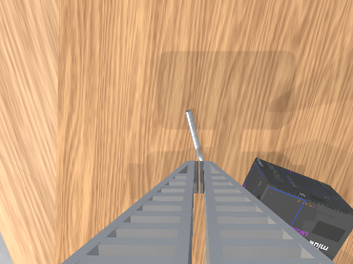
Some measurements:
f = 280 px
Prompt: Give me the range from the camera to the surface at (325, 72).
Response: 18.9 cm.

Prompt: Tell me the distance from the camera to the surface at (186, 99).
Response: 20.3 cm.

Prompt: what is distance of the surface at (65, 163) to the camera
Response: 22.6 cm.

